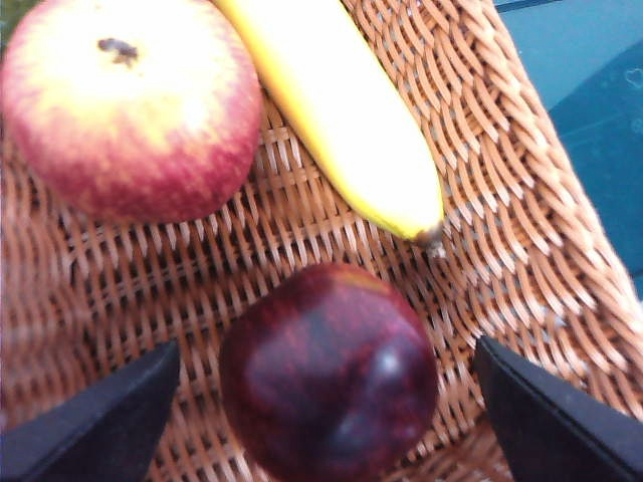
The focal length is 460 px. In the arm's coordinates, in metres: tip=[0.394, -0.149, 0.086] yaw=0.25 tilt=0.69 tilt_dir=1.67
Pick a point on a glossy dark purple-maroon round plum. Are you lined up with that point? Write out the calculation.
Glossy dark purple-maroon round plum: pixel (329, 373)
Where the gripper would land, going straight down: (332, 351)
Error right in the image ≈ -0.003 m
Error up in the image ≈ -0.007 m
Image right, in the arm's axes = (cos(yaw), sin(yaw)) = (cos(0.25), sin(0.25)) = (0.969, 0.247)
Image up, in the arm's axes = (-sin(yaw), cos(yaw)) = (-0.247, 0.969)
Move = error right × image right + error up × image up = -0.003 × (0.969, 0.247) + (-0.007) × (-0.247, 0.969) = (-0.001, -0.008) m
Target = tip + move = (0.394, -0.149) + (-0.001, -0.008) = (0.393, -0.157) m
Distance to move = √((-0.001)² + (-0.008)²) = 0.008 m
Lined up (within 0.02 m)? 0.008 < 0.02, so yes
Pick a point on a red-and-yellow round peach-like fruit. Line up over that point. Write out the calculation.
Red-and-yellow round peach-like fruit: pixel (129, 105)
Where the gripper would land, going straight down: (332, 351)
Error right in the image ≈ -0.053 m
Error up in the image ≈ 0.056 m
Image right, in the arm's axes = (cos(yaw), sin(yaw)) = (cos(0.25), sin(0.25)) = (0.969, 0.247)
Image up, in the arm's axes = (-sin(yaw), cos(yaw)) = (-0.247, 0.969)
Move = error right × image right + error up × image up = -0.053 × (0.969, 0.247) + 0.056 × (-0.247, 0.969) = (-0.065, 0.041) m
Target = tip + move = (0.394, -0.149) + (-0.065, 0.041) = (0.329, -0.108) m
Distance to move = √((-0.065)² + 0.041²) = 0.077 m
Lined up already (within 0.02 m)? 0.077 ≥ 0.02, so no
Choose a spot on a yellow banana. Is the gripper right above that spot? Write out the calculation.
Yellow banana: pixel (337, 121)
Where the gripper would land, going straight down: (332, 351)
Error right in the image ≈ 0.003 m
Error up in the image ≈ 0.075 m
Image right, in the arm's axes = (cos(yaw), sin(yaw)) = (cos(0.25), sin(0.25)) = (0.969, 0.247)
Image up, in the arm's axes = (-sin(yaw), cos(yaw)) = (-0.247, 0.969)
Move = error right × image right + error up × image up = 0.003 × (0.969, 0.247) + 0.075 × (-0.247, 0.969) = (-0.016, 0.073) m
Target = tip + move = (0.394, -0.149) + (-0.016, 0.073) = (0.378, -0.076) m
Distance to move = √((-0.016)² + 0.073²) = 0.075 m
Lined up (within 0.02 m)? 0.075 ≥ 0.02, so no
